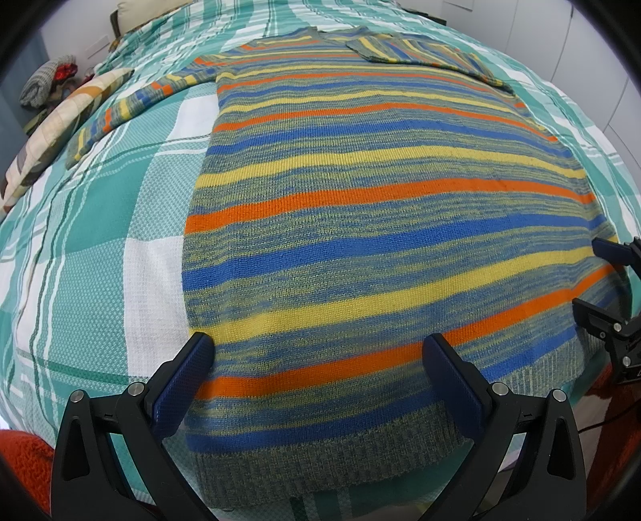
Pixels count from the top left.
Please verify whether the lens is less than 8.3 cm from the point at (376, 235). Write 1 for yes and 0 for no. 0
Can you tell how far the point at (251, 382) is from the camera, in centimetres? Roughly 8.7 cm from the viewpoint.
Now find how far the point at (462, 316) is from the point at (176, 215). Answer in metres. Somewhere around 0.150 m.
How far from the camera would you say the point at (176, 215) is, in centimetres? Around 11.8 cm.
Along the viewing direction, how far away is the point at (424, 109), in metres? Roughly 0.151 m from the viewpoint.
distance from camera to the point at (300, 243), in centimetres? About 10.7 cm from the camera.
